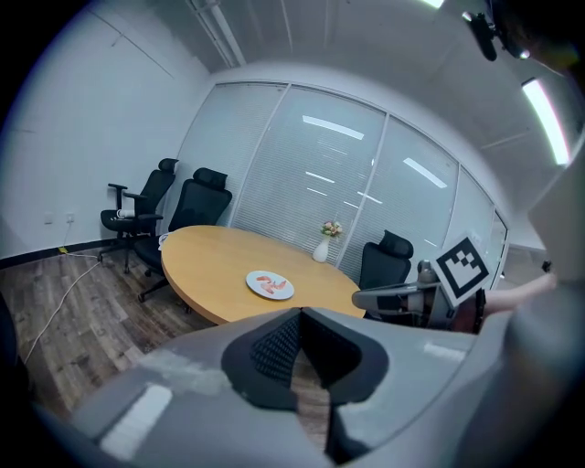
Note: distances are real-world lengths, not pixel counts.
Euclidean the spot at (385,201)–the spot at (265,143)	1199 millimetres
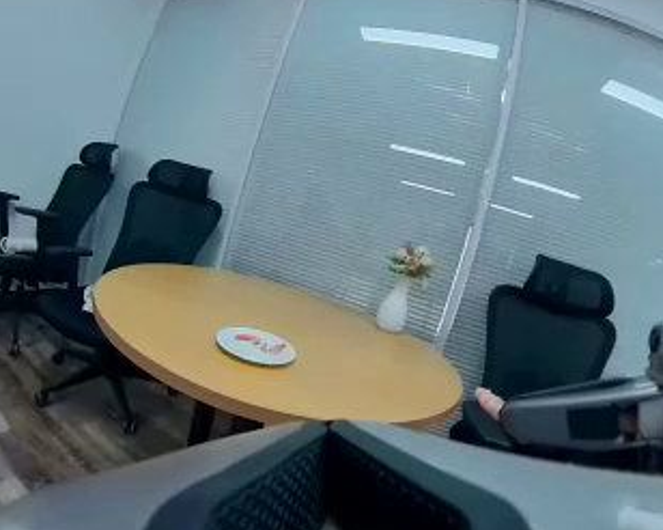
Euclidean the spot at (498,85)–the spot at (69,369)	2323 millimetres
